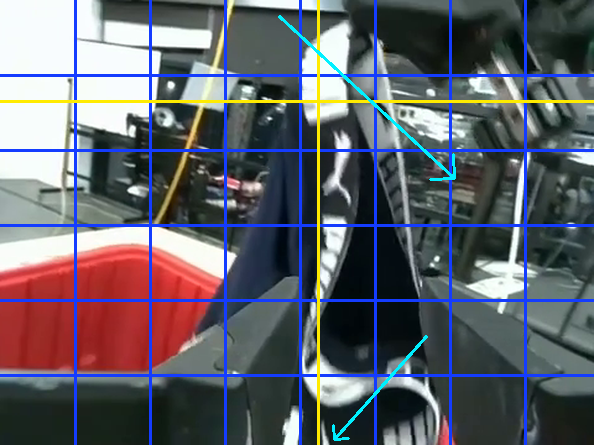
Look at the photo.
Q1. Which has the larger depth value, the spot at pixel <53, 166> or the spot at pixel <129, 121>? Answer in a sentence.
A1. The spot at pixel <53, 166> sits farther back.

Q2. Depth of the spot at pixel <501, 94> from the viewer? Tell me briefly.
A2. Roughly 22 cm from the viewpoint.

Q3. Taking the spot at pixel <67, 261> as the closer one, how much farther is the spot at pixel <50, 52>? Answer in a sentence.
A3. The spot at pixel <50, 52> sits 317 cm further back.

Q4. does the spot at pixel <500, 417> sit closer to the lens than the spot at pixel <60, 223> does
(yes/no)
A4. Yes.

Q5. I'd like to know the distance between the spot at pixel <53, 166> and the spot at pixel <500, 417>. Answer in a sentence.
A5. They're about 450 cm apart.

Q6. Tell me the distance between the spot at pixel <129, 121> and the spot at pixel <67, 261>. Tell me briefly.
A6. Approximately 215 cm.

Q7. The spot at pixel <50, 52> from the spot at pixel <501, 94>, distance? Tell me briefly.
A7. Roughly 433 cm in a straight line.

